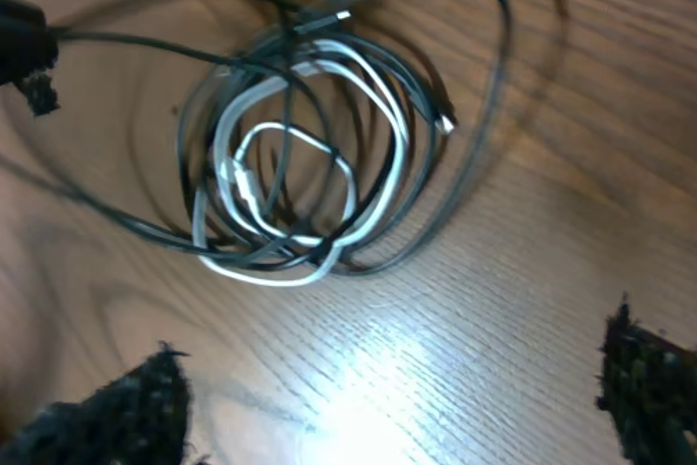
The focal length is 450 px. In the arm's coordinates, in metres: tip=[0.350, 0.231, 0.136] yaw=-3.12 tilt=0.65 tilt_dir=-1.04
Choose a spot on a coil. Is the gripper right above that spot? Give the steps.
Coil: at (306, 164)
Going straight down, the gripper lands at: (478, 319)
Offset right in the image ≈ -0.099 m
Offset up in the image ≈ 0.087 m
Image right, in the arm's axes = (cos(yaw), sin(yaw)) = (cos(-3.12), sin(-3.12)) = (-1.000, -0.022)
Image up, in the arm's axes = (-sin(yaw), cos(yaw)) = (0.022, -1.000)
Move = offset right * image right + offset up * image up = -0.099 * (-1.000, -0.022) + 0.087 * (0.022, -1.000) = (0.101, -0.085) m
Goal = tip + move = (0.350, 0.231) + (0.101, -0.085) = (0.451, 0.146) m
Length of the move = sqrt(0.101^2 + (-0.085)^2) = 0.132 m
Lined up (within 0.02 m)? 0.132 >= 0.02, so no
